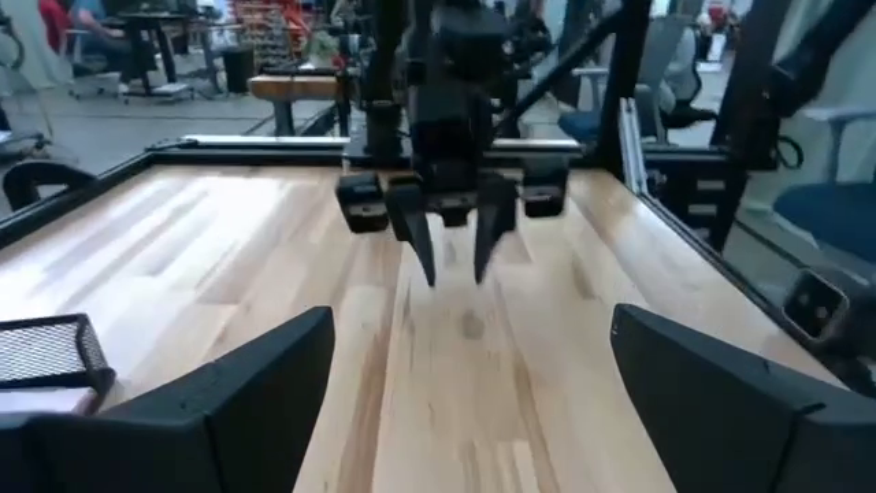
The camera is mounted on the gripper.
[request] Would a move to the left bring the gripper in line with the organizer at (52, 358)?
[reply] yes
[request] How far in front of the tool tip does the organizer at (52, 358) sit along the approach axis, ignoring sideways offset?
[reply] 13.9 cm
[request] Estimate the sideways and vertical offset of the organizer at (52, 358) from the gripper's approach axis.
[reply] 25.5 cm left and 10.2 cm down
